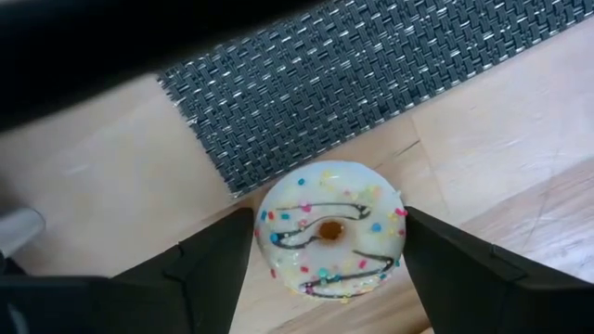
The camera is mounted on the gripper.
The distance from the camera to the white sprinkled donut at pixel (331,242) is 9.1 cm.
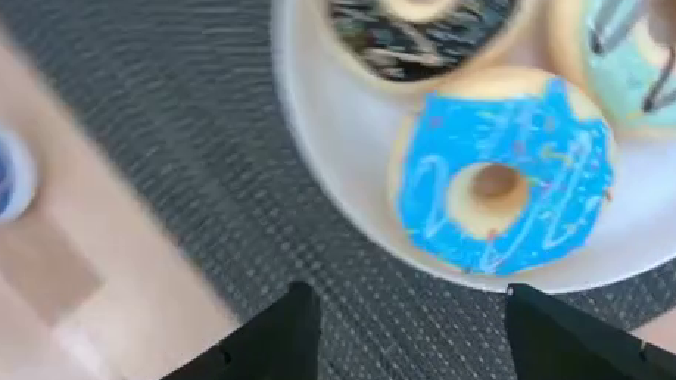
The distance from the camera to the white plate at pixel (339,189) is 19.7 cm.
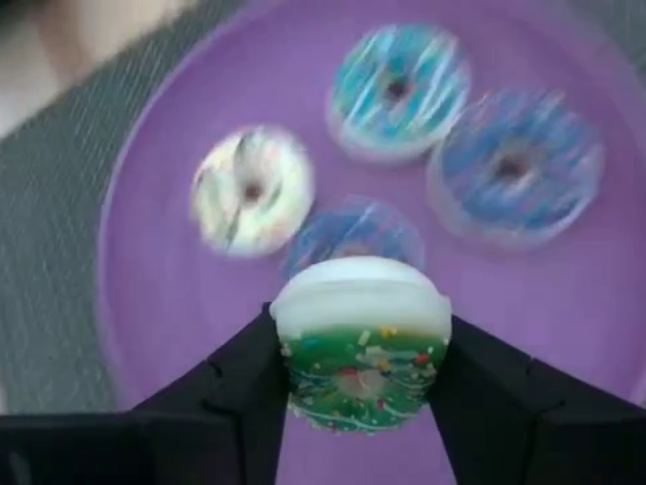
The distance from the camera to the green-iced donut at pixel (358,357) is 8.2 cm.
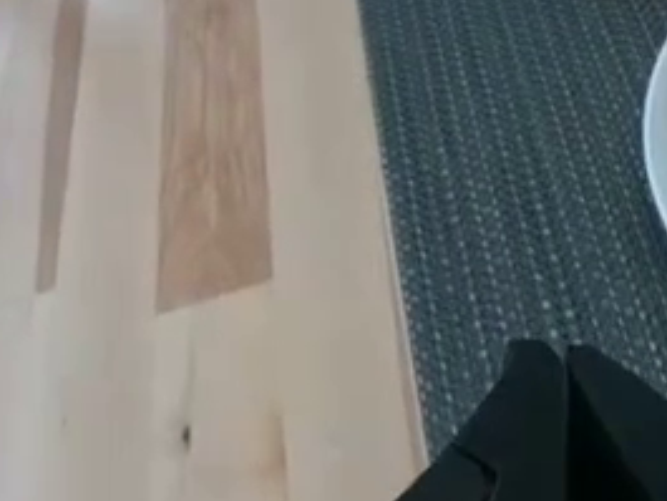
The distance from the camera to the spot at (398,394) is 25.6 cm.
